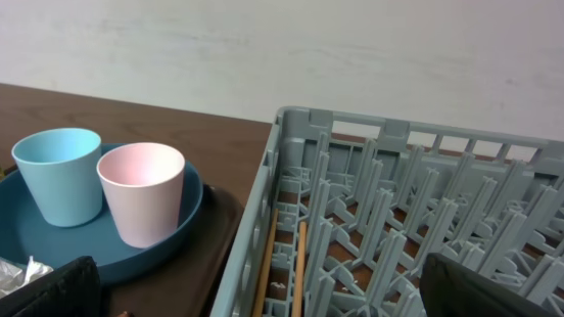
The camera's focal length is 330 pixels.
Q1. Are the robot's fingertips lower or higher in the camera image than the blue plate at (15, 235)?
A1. lower

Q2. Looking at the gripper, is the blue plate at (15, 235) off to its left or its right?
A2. left

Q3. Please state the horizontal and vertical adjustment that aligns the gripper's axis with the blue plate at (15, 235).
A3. left: 219 mm, then down: 116 mm

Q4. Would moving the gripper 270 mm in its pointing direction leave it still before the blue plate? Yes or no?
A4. no

